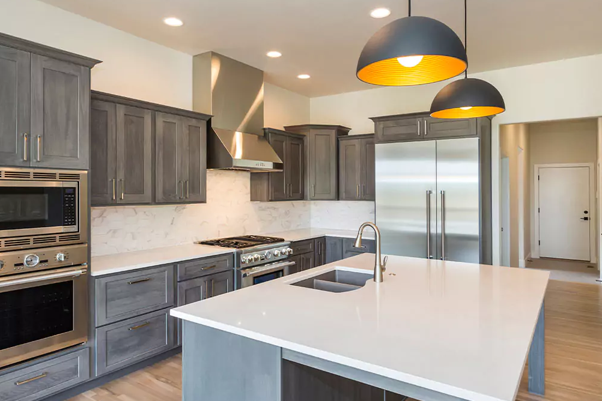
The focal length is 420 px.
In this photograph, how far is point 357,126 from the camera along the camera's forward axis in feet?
19.7

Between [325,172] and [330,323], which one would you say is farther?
[325,172]

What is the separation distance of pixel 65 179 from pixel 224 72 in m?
2.16

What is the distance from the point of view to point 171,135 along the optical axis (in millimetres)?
3760

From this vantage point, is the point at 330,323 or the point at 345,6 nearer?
the point at 330,323

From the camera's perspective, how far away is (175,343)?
3528 mm

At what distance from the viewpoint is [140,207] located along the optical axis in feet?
12.5

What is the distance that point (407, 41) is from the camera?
1.60 m

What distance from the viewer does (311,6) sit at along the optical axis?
320cm

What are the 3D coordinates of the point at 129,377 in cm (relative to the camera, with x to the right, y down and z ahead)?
(-133, 136, 322)

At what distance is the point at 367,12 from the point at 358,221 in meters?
3.19

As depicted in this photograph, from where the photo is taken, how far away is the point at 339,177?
5.73m

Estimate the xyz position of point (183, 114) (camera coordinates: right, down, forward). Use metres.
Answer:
(-1.10, -0.80, 3.87)

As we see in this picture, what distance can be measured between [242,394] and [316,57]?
141 inches

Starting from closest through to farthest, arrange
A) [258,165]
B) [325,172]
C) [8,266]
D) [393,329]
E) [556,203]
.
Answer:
[393,329], [8,266], [258,165], [325,172], [556,203]

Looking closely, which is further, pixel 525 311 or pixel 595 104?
pixel 595 104

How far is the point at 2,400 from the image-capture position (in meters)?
2.45

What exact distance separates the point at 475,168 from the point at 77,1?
12.8ft

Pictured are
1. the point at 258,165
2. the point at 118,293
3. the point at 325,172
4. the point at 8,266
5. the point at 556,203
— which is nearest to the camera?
the point at 8,266

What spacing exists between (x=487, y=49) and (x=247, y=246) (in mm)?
3092

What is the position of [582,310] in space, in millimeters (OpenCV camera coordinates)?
(3328, 1297, 5196)

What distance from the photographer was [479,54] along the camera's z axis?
14.6 feet

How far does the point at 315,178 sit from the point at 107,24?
3102 mm
